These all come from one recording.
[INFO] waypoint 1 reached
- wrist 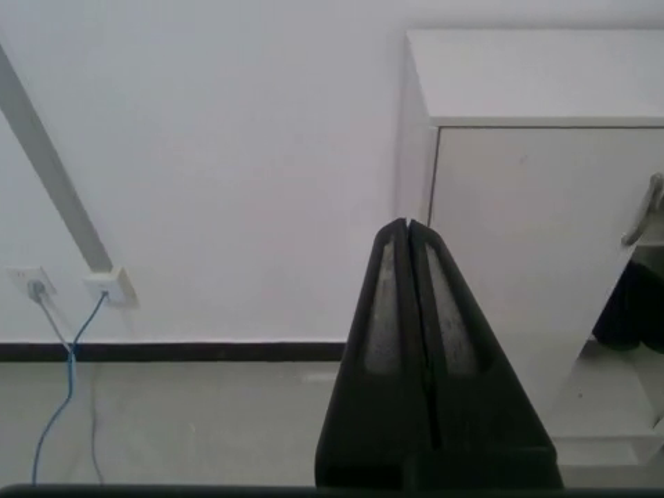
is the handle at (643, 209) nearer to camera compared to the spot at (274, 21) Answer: Yes
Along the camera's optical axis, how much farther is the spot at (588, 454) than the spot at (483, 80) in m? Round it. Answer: Roughly 0.48m
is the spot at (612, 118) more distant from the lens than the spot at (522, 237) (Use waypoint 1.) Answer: No
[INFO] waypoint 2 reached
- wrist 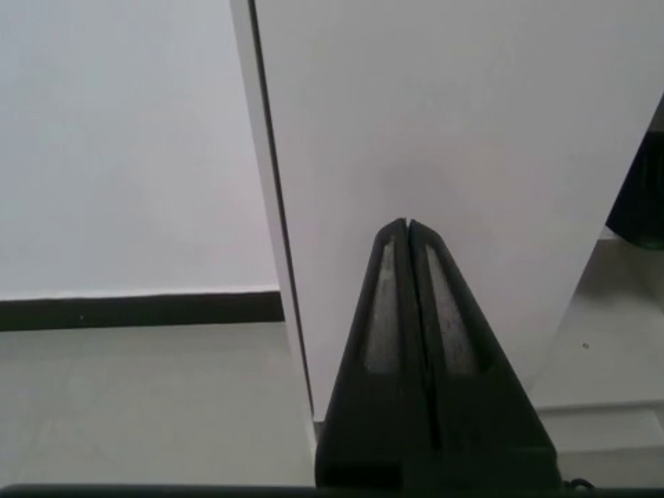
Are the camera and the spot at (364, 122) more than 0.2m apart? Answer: Yes
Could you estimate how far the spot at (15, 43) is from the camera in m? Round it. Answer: Roughly 0.56m
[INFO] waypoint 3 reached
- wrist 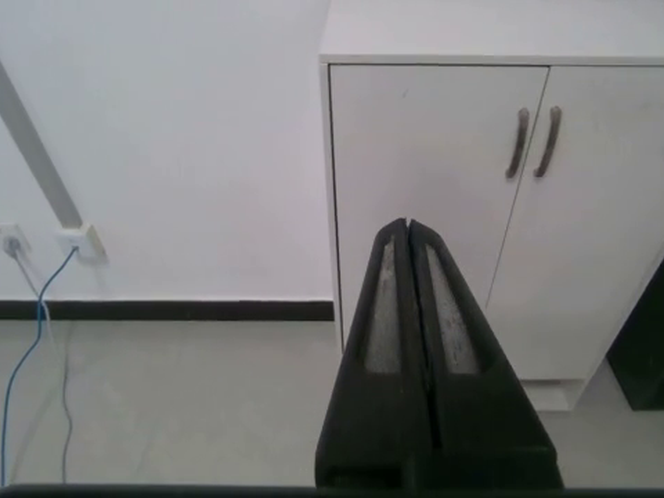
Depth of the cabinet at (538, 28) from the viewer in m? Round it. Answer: Roughly 0.57m
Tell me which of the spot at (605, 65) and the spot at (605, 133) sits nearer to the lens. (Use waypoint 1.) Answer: The spot at (605, 133)
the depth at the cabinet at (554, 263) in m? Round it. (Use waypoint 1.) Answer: Roughly 0.54m
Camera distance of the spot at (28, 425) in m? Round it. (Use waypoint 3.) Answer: Roughly 1.09m
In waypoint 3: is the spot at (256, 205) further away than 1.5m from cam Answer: No
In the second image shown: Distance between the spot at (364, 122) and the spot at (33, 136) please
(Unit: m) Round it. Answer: Roughly 0.54m
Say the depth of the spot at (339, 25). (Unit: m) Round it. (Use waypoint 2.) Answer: Roughly 0.25m
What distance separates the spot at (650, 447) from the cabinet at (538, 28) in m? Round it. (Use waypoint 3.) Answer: Roughly 0.96m
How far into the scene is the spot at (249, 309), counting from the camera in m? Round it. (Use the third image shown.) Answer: Roughly 1.24m
